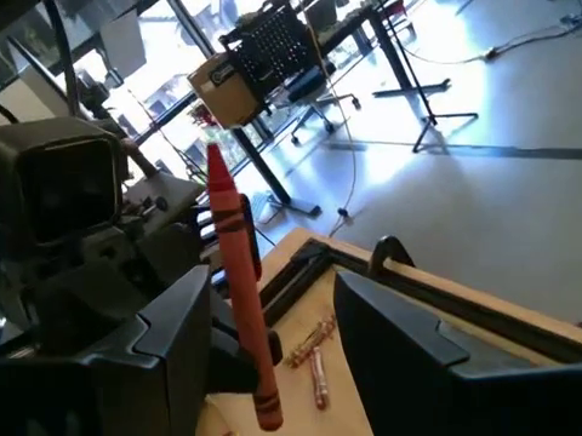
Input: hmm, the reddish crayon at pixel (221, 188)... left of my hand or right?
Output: left
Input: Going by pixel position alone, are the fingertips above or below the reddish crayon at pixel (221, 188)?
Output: below
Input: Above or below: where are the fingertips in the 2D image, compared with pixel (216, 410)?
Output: above
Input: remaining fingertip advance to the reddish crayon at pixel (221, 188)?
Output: 0.006 meters
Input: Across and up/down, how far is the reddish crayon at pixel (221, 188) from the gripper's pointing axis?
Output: left: 0.017 meters; up: 0.026 meters
